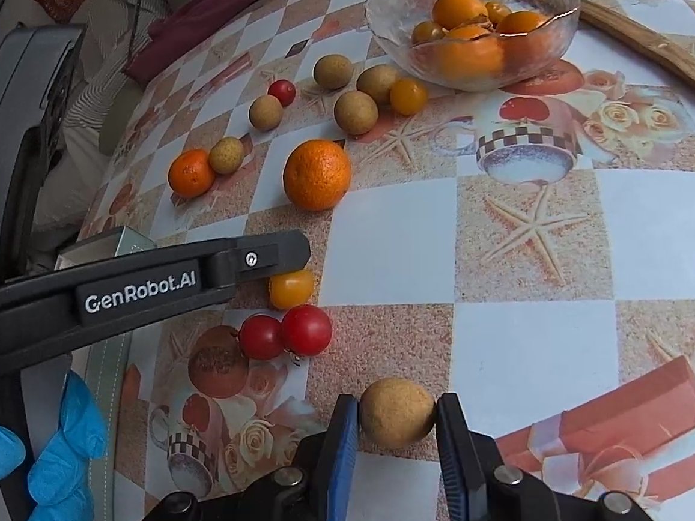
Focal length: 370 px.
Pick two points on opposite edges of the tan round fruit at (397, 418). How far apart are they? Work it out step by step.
Physical size ~ 2.5 cm
Edges: (397, 377), (397, 450)
Apparent size = 450 - 377 = 73 px
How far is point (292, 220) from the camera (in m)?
0.20
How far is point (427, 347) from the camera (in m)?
0.15
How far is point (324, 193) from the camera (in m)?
0.17
